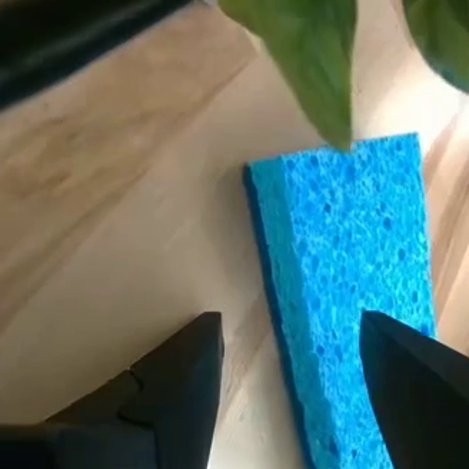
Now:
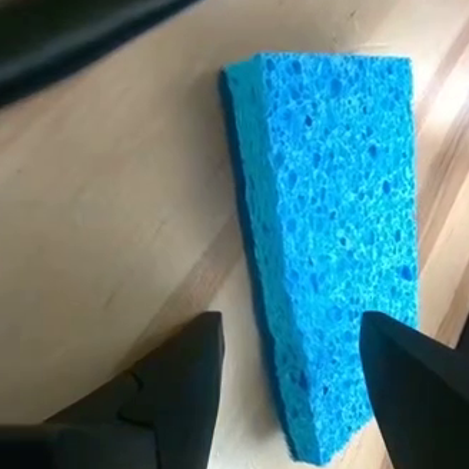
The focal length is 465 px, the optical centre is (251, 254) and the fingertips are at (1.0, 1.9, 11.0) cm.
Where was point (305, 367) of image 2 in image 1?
[334, 434]
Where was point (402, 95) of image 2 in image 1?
[412, 167]
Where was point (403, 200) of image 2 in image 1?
[418, 263]
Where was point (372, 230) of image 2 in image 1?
[390, 296]
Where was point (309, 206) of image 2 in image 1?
[331, 284]
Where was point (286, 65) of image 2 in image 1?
[305, 161]
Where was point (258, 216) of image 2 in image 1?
[284, 295]
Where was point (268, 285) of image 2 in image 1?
[295, 357]
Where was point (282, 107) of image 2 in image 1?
[303, 201]
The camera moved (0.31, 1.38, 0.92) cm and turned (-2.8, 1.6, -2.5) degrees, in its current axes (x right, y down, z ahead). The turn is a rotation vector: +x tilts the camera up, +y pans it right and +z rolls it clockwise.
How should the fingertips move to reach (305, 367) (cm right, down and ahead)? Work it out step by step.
Match in image 1: (334, 434)
Lens distortion: small
With the camera's turn undone = (334, 434) rotated by (2.8, -1.6, 2.5) degrees = (312, 411)
Shift in y = 411 - 367 = 44 px
Pixels from centre = 411 - 254 = 157 px
Depth = (focal length * move down - pixels from centre * move ahead) / shift = (465 * 1.38 - 157 * 0.92) / 44 = (641.7 - 144.44) / 44 = 497.26 / 44 = 11.3 cm
Right of the camera = (x - centre x) * depth / focal length = (305 - 251) * 11.3 / 465 = 1.3 cm
Down from the camera = (y - centre y) * depth / focal length = (367 - 254) * 11.3 / 465 = 2.7 cm
Offset = (right, down, depth) - fingertips = (1.3, 2.7, 11.3) - (1.0, 1.9, 11.0) = (0.3, 0.8, 0.3) cm
Is that point where the fingertips would close? yes
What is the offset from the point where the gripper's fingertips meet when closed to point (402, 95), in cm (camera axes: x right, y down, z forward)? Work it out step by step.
Match in image 1: (412, 167)
Lens distortion: small
With the camera's turn undone = (412, 167) rotated by (2.8, -1.6, 2.5) degrees = (403, 151)
Shift in y = 151 - 95 = 56 px
Pixels from centre = 151 - 254 = -103 px
Depth = (focal length * move down - pixels from centre * move ahead) / shift = (465 * 1.38 - (-103) * 0.92) / 56 = (641.7 - (-94.76)) / 56 = 736.46 / 56 = 13.2 cm
Right of the camera = (x - centre x) * depth / focal length = (402 - 251) * 13.2 / 465 = 4.3 cm
Down from the camera = (y - centre y) * depth / focal length = (95 - 254) * 13.2 / 465 = -4.5 cm
Offset = (right, down, depth) - fingertips = (4.3, -4.5, 13.2) - (1.0, 1.9, 11.0) = (3.3, -6.4, 2.2) cm
Is that point where the fingertips would close? no
